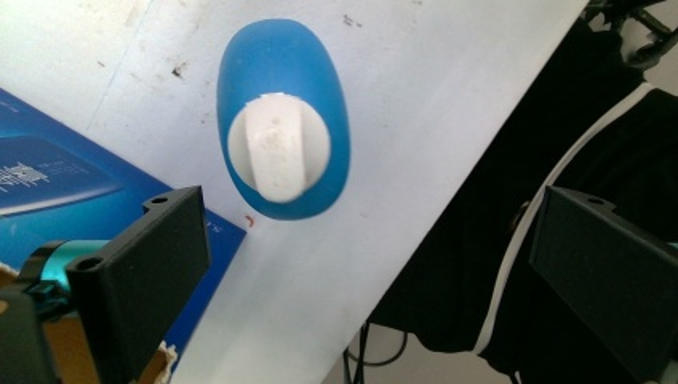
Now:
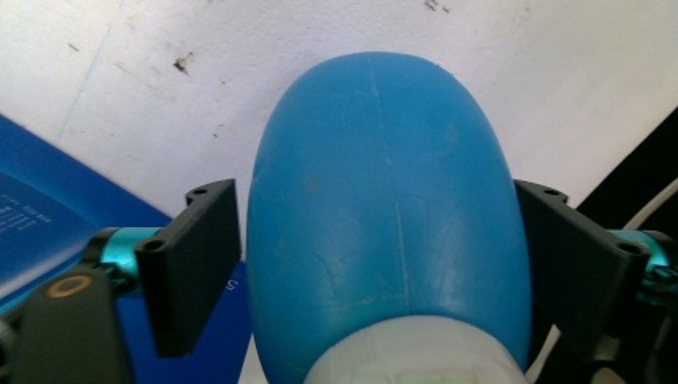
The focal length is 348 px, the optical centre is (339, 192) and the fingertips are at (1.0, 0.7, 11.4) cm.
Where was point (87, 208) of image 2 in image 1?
[112, 172]
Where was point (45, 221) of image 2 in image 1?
[85, 172]
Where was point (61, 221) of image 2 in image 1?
[96, 174]
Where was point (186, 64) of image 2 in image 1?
[181, 71]
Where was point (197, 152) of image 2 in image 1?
[189, 135]
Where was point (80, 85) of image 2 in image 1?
[104, 90]
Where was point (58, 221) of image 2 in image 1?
[94, 174]
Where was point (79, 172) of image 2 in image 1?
[103, 152]
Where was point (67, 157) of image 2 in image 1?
[94, 144]
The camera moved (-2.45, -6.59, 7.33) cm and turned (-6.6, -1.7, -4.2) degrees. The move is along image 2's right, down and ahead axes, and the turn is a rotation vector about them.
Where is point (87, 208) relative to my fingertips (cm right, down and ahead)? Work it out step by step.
Match in image 1: (112, 172)
Lens distortion: small
Corrected for the turn = (112, 172) rotated by (6.6, 1.7, 4.2) degrees = (126, 116)
Disparity in y = 116 - 208 = -92 px
Pixels from centre = 116 - 192 = -76 px
Depth = (focal length · move down - pixels from centre · move ahead) / disparity = (348 · (-6.59) - (-76) · 7.33) / (-92) = (-2293.32 - (-557.08)) / (-92) = -1736.24 / (-92) = 18.9 cm
Right of the camera ≈ -13.9 cm
Down from the camera ≈ 0.9 cm
From the fingertips = (right, down, depth) - fingertips = (-13.9, 0.9, 18.9) - (1.0, 0.7, 11.4) = (-14.9, 0.2, 7.5) cm
Is that point where the fingertips would close? no
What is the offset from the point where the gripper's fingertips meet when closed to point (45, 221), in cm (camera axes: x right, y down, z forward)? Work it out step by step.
Match in image 1: (85, 172)
Lens distortion: small
Corrected for the turn = (85, 172) rotated by (6.6, 1.7, 4.2) degrees = (100, 114)
Disparity in y = 114 - 221 = -107 px
Pixels from centre = 114 - 192 = -78 px
Depth = (focal length · move down - pixels from centre · move ahead) / disparity = (348 · (-6.59) - (-78) · 7.33) / (-107) = (-2293.32 - (-571.74)) / (-107) = -1721.58 / (-107) = 16.1 cm
Right of the camera = (x - centre x) · depth / focal length = (45 - 339) · 16.1 / 348 = -13.6 cm
Down from the camera = (y - centre y) · depth / focal length = (221 - 192) · 16.1 / 348 = 1.3 cm
From the fingertips = (right, down, depth) - fingertips = (-13.6, 1.3, 16.1) - (1.0, 0.7, 11.4) = (-14.6, 0.6, 4.7) cm
Is that point where the fingertips would close? no
